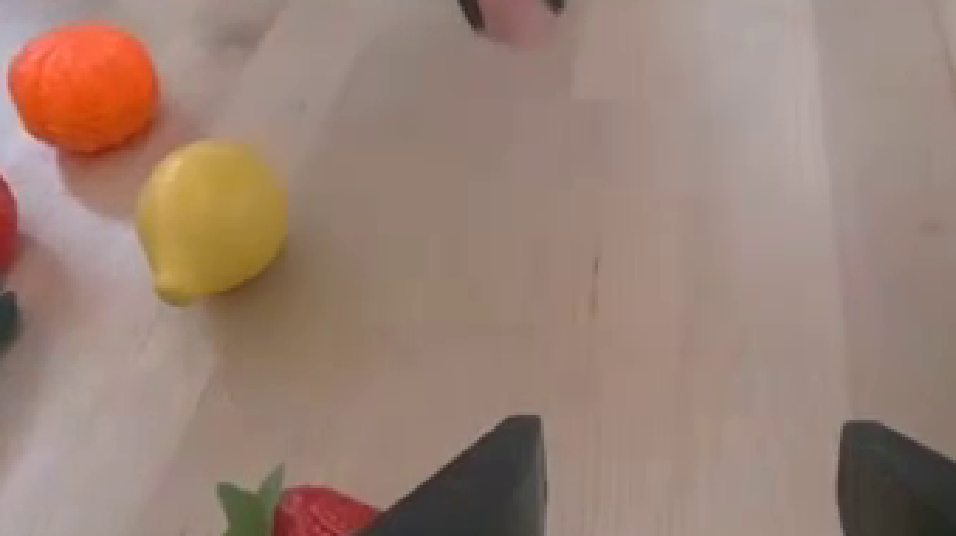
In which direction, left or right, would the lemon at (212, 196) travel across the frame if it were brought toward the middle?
right
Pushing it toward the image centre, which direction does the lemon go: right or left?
right
